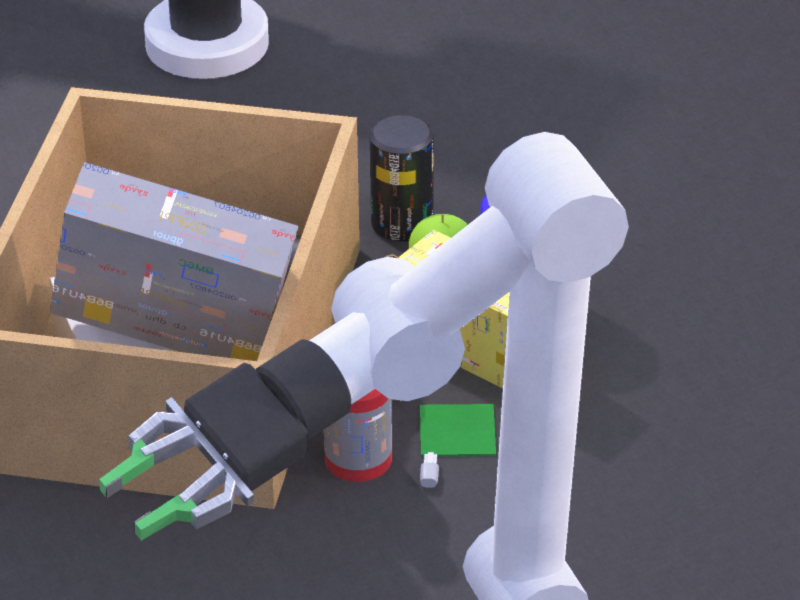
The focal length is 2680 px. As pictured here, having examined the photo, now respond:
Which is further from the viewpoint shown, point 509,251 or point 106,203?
point 106,203

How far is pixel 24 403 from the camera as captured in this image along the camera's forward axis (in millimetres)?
2494

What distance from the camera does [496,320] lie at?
8.530ft

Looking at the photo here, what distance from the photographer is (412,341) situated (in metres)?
2.048

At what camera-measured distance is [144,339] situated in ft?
8.404

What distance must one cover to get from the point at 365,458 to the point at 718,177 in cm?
61.1

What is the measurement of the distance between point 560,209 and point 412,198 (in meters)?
0.871

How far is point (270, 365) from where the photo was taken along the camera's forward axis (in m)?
2.037

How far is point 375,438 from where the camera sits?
8.262 ft

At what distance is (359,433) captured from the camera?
2.508m

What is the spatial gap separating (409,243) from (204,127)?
242mm

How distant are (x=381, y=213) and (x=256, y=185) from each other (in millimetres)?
137

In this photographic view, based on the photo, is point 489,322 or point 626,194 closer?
point 489,322

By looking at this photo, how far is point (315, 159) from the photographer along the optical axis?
2.742m

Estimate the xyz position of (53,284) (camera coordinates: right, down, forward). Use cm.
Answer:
(-34.2, -1.5, 264.7)

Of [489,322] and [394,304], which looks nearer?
[394,304]

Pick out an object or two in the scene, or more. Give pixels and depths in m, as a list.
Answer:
- can (400,176): 2.773 m
- plug (429,470): 2.538 m

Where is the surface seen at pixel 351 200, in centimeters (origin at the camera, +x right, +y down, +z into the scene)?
(-5.0, -10.2, 273.9)
